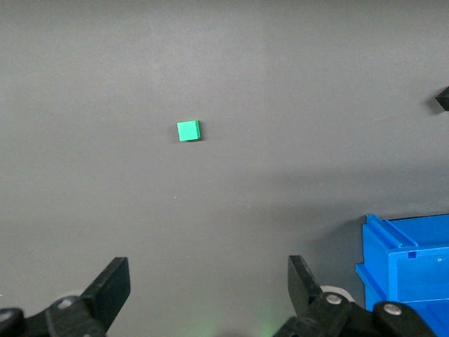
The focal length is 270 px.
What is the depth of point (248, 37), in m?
0.51
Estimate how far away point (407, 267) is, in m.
0.58
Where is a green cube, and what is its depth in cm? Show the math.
Location: (187, 129)
Opposite edges: (178, 132), (199, 129)
Size in pixels = √((199 − 178)² + (132 − 129)²) = 21 px
Actual size ≈ 4.2 cm
Distance = focal length × actual size / size in pixels = 270 × 4.2 / 21 = 54.0 cm
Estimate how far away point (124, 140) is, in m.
0.57
